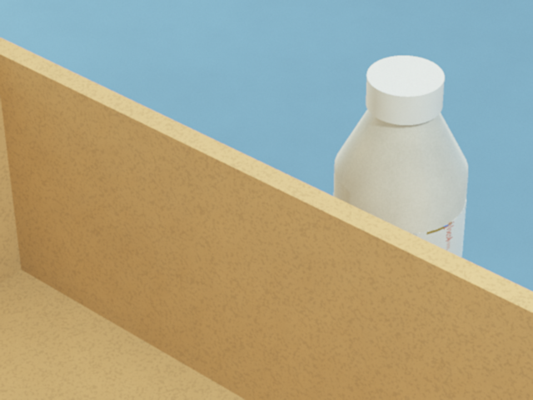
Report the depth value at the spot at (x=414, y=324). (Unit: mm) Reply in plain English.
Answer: The image puts the spot at (x=414, y=324) at a depth of 603 mm.
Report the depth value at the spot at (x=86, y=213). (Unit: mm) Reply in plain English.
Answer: The image puts the spot at (x=86, y=213) at a depth of 713 mm.
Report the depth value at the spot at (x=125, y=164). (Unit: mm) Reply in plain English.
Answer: The image puts the spot at (x=125, y=164) at a depth of 677 mm.
